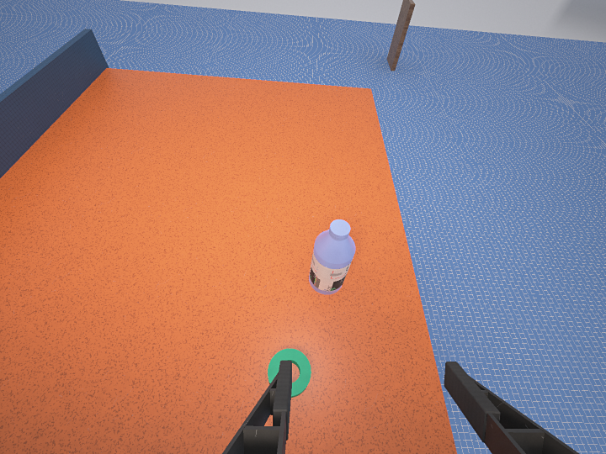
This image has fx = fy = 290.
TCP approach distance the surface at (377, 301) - 367 millimetres
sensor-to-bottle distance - 437 millimetres
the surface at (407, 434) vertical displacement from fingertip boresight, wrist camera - 253 millimetres down
